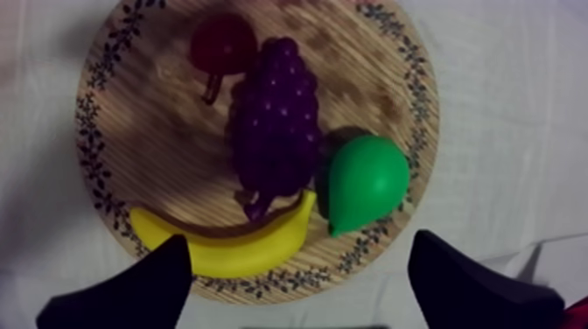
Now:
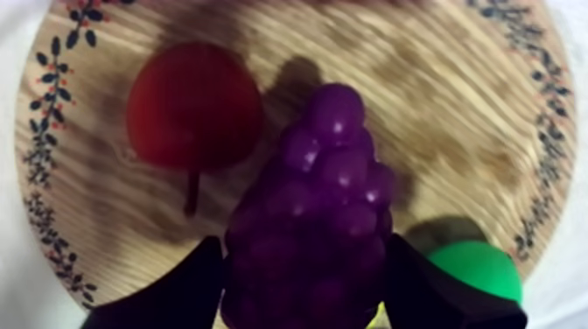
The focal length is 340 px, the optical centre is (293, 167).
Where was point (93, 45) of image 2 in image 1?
[162, 7]
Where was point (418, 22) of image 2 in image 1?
[330, 18]
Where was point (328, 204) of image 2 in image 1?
[283, 78]
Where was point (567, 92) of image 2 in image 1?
[424, 61]
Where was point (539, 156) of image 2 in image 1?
[410, 99]
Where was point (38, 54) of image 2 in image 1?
[125, 6]
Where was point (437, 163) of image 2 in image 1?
[343, 97]
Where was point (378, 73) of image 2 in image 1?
[309, 43]
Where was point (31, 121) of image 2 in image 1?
[106, 44]
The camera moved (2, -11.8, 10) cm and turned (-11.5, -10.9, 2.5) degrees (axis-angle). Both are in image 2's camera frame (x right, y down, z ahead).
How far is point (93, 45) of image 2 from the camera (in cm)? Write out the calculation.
Match in image 1: (162, 7)
Lens distortion: too large to triangulate
Depth ≈ 12.2 cm
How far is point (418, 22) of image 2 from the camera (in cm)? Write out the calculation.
Match in image 1: (330, 18)
Lens distortion: too large to triangulate
Depth ≈ 12.7 cm
